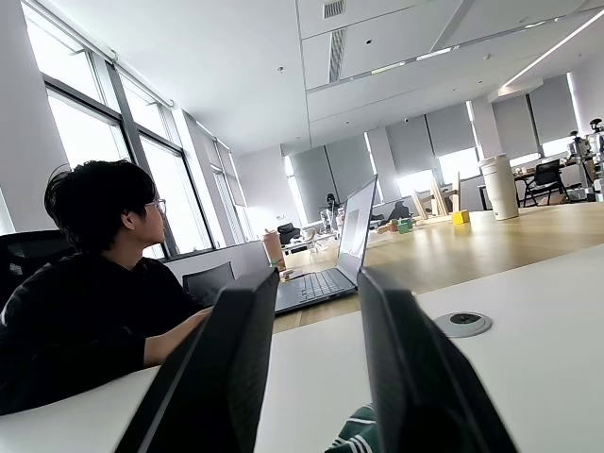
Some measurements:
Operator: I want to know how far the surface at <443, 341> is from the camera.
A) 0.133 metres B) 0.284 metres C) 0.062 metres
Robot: C
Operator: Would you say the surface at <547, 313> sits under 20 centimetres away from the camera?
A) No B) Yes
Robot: A
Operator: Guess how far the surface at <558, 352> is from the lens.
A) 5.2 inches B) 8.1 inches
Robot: B
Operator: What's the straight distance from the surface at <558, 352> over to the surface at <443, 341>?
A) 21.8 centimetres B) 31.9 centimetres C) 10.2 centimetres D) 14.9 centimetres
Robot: A
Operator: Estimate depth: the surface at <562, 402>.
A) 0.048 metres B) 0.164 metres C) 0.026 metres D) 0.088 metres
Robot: B
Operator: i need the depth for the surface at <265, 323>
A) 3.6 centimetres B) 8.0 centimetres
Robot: B
